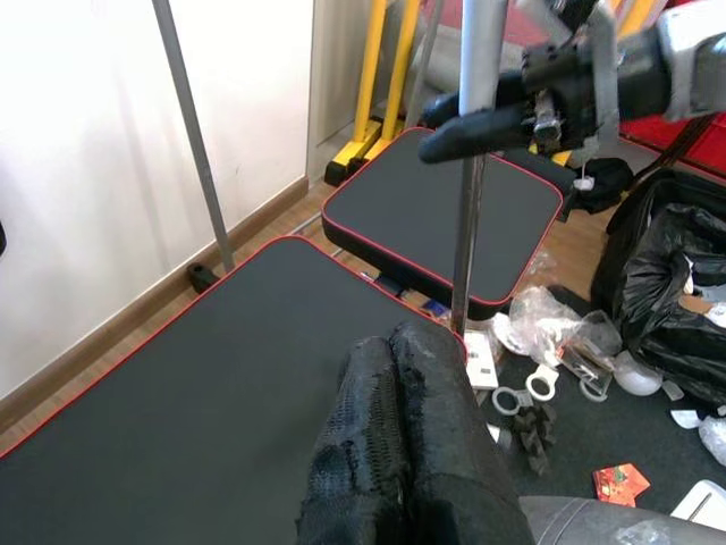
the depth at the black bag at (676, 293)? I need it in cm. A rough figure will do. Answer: 96 cm.
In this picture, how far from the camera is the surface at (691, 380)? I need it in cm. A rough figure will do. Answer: 98 cm.
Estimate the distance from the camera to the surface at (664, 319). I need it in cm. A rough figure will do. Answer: 96 cm.
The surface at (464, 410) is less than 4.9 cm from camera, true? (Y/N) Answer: N.
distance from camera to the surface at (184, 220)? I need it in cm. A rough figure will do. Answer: 95 cm.
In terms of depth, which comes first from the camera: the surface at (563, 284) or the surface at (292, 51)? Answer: The surface at (292, 51).
